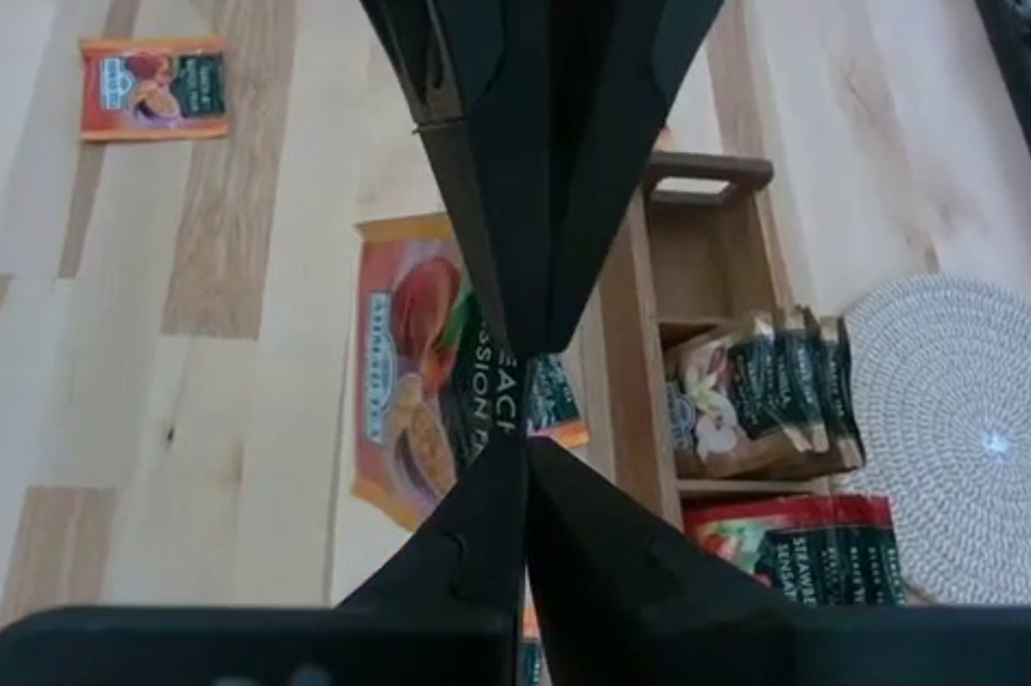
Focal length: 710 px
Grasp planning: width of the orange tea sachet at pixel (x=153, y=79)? Roughly 0.073 metres
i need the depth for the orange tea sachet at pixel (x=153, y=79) Roughly 0.386 metres
